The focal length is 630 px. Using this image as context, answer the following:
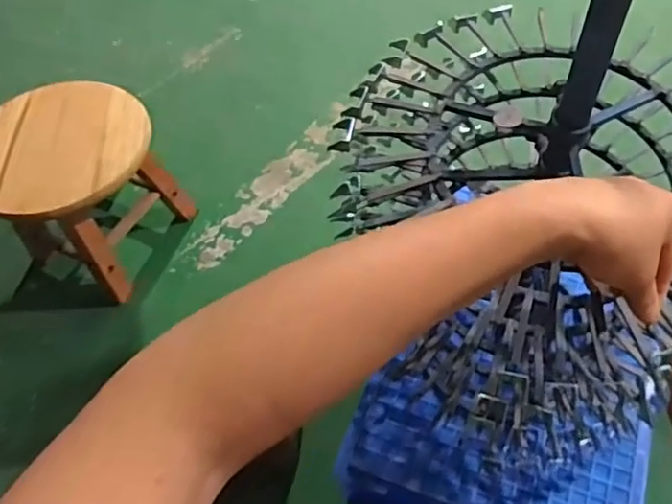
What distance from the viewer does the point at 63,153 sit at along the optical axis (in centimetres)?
95.6

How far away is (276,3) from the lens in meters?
1.471

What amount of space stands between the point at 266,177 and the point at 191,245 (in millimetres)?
181

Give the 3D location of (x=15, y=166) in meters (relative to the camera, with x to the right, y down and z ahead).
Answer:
(-0.431, -0.128, 0.951)

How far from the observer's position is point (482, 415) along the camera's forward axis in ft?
2.459

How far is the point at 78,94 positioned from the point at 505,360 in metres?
0.721

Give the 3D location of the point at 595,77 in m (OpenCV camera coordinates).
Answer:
(0.180, -0.121, 0.403)

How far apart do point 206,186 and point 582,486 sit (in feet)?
3.170

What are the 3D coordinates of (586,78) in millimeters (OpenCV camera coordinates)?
(175, -122, 408)

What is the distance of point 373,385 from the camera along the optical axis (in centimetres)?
80.4

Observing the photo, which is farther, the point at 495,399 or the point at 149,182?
the point at 149,182

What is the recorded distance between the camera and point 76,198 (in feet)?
3.050

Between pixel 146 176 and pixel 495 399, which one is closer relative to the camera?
pixel 495 399

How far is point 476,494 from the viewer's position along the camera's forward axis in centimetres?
72.6

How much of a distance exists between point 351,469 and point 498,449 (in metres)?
0.168

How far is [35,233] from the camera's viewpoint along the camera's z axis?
1076 millimetres

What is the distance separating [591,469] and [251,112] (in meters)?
1.045

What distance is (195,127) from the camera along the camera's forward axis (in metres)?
1.391

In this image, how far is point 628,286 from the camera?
0.354 metres

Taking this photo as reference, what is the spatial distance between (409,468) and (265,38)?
1047 mm
